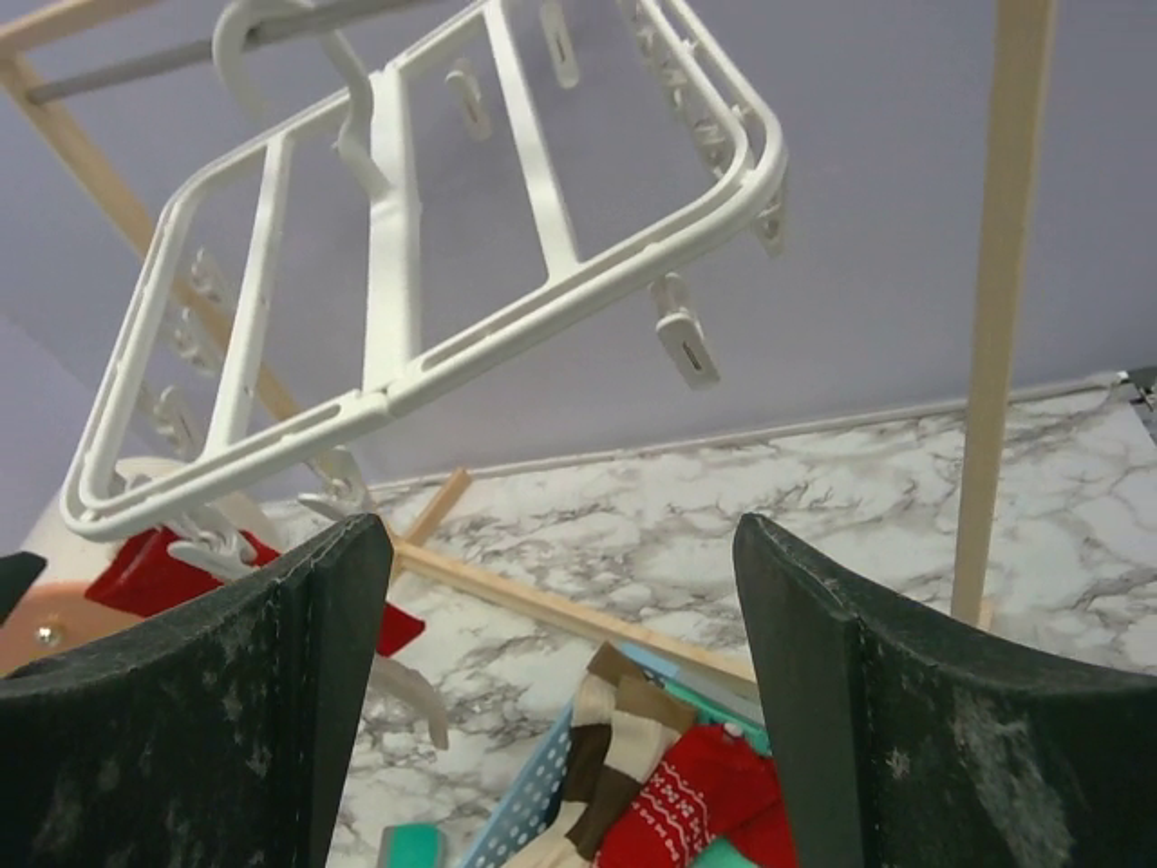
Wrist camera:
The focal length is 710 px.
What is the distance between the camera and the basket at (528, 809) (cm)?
~54.0 centimetres

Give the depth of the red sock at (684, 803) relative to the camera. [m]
~0.504 metres

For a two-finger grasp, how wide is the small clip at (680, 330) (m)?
~0.017 metres

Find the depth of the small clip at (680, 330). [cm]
~27.5 centimetres

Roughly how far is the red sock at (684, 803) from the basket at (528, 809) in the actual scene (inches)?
~4.8 inches

